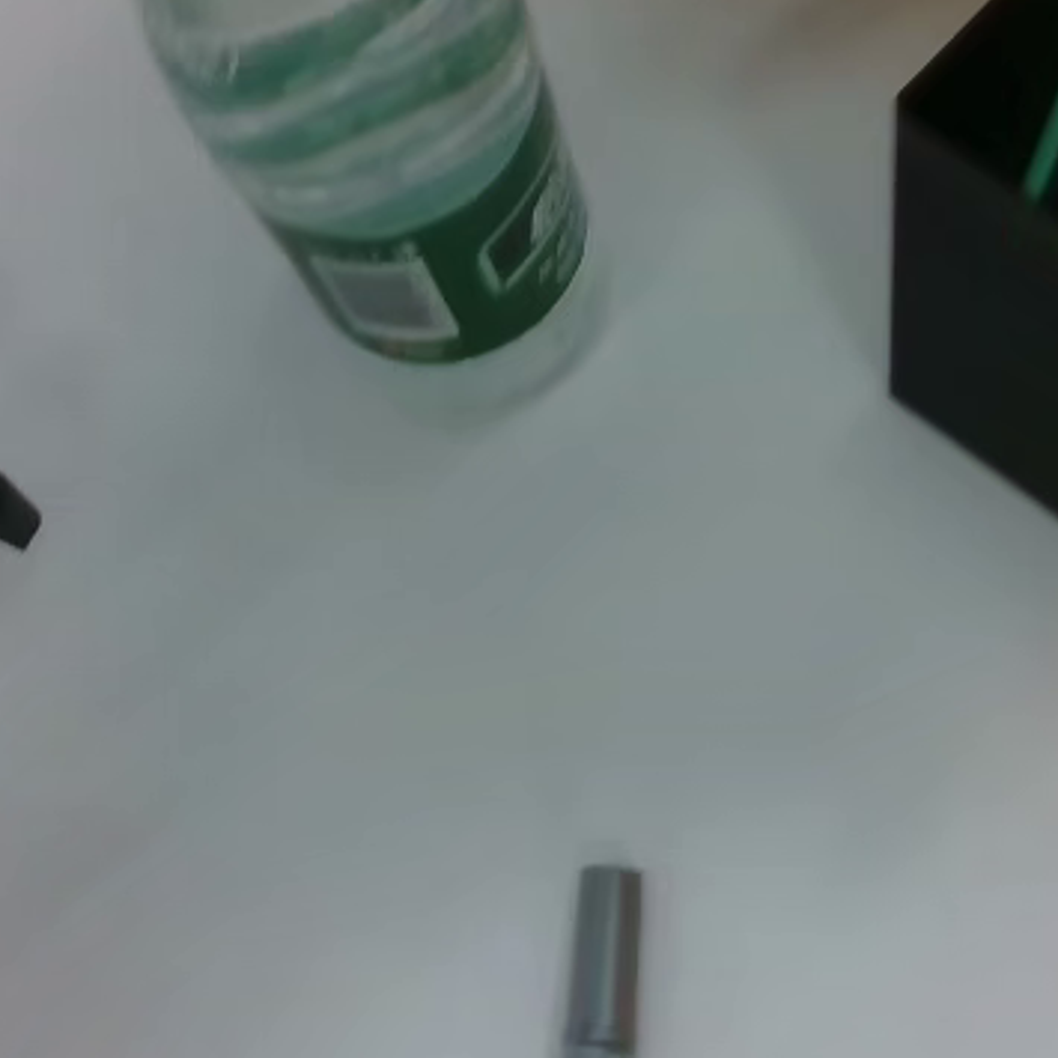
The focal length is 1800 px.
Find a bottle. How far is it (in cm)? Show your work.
Position in the image: (338, 34)
Edge pixels: (220, 164), (539, 67)
Size in the image = sqrt((539 - 220)^2 + (164 - 67)^2) = 333 px
Physical size ≈ 5.5 cm
Depth = focal length * physical size / size in the image = 1800 * 5.5 / 333 = 29.7 cm
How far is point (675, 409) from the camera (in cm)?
37.8
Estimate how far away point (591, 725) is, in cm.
36.0
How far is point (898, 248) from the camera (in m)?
0.313
